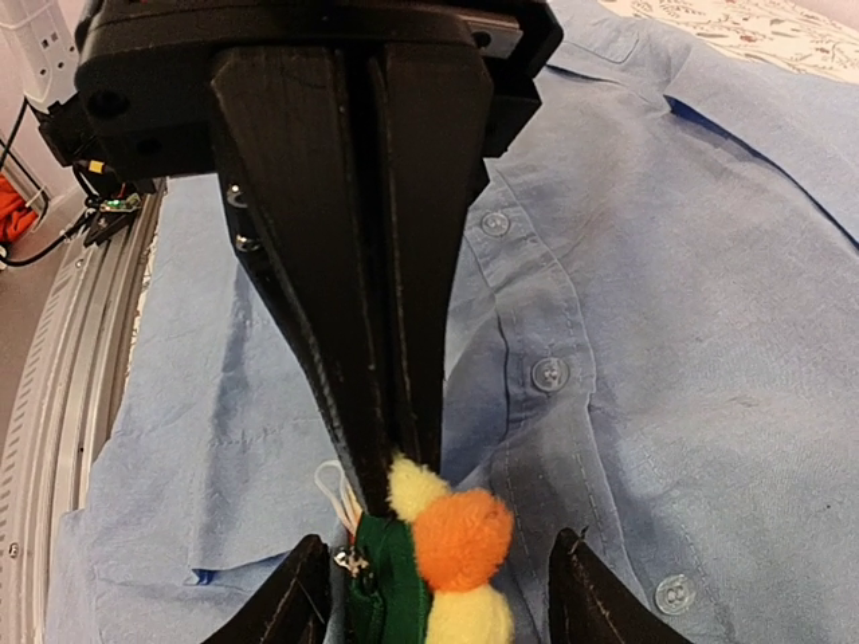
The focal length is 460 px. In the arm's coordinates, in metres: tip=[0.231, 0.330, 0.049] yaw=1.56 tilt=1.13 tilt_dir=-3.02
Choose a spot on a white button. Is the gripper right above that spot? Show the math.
White button: pixel (675, 593)
Where the gripper would land: (437, 553)
Error right in the image ≈ 0.057 m
Error up in the image ≈ -0.016 m
Image right, in the arm's axes = (cos(yaw), sin(yaw)) = (cos(1.56), sin(1.56)) = (0.011, 1.000)
Image up, in the arm's axes = (-sin(yaw), cos(yaw)) = (-1.000, 0.011)
Move = error right * image right + error up * image up = 0.057 * (0.011, 1.000) + (-0.016) * (-1.000, 0.011) = (0.017, 0.057) m
Target = tip + move = (0.231, 0.330) + (0.017, 0.057) = (0.248, 0.387) m
Length of the move = sqrt(0.017^2 + 0.057^2) = 0.059 m
Lined up (within 0.02 m)? 0.059 >= 0.02, so no
